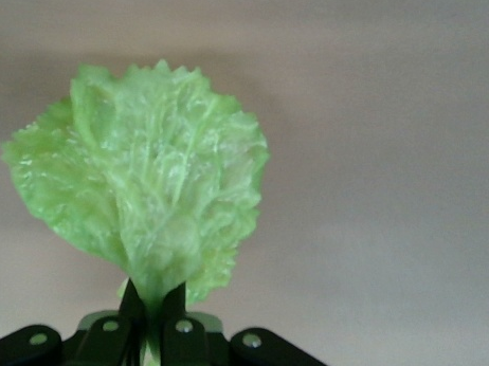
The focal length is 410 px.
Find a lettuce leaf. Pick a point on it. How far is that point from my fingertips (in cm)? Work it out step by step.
Where the fingertips would meet: pixel (159, 296), depth ~ 16.4 cm
Lettuce leaf: pixel (140, 167), depth ~ 14.2 cm
Ahead = object depth - fingertip depth = 14.2 - 16.4 = -2.2 cm
Right of the fingertips ~ -0.5 cm
Down from the fingertips ~ -5.3 cm
Total distance = sqrt(ahead**2 + right**2 + down**2) = sqrt((-2.2)**2 + (-0.5)**2 + (-5.3)**2) = 5.8 cm
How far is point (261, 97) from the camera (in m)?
0.167
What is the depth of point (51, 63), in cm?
16.1
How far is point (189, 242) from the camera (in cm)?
14.4
